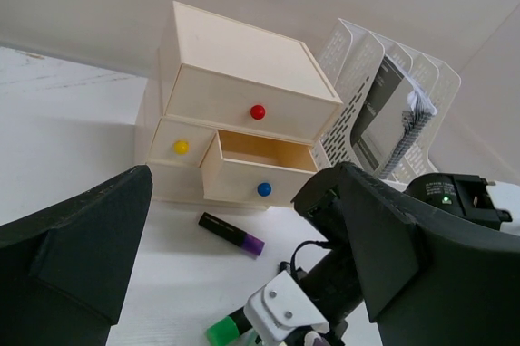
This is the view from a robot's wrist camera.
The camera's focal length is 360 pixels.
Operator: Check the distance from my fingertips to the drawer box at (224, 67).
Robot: Roughly 11 inches
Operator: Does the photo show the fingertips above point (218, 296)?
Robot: Yes
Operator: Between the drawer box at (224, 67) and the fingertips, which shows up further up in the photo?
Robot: The drawer box at (224, 67)
